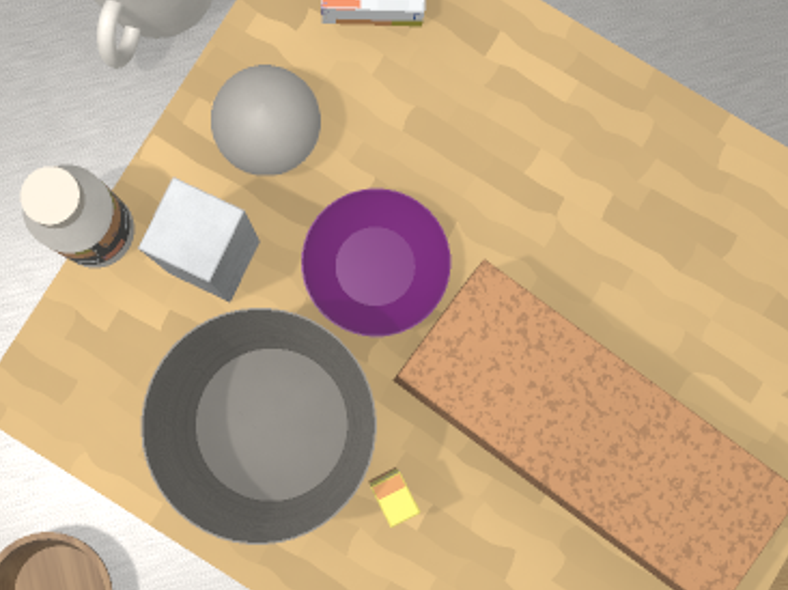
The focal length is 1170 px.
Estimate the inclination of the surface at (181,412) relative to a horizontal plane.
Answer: 79 deg
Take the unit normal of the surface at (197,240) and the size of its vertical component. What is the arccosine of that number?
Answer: 0 deg
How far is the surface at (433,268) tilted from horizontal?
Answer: 44 deg
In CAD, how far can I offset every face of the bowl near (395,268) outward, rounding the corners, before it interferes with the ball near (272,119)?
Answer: 2.9cm
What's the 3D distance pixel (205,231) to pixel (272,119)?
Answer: 8.7cm
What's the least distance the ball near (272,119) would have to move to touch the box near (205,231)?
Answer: 3.0cm
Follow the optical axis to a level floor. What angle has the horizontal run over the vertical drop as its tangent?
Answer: 6 deg
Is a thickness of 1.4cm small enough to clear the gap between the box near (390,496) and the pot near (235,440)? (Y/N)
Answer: N
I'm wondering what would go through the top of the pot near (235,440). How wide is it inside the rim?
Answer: 11.6cm
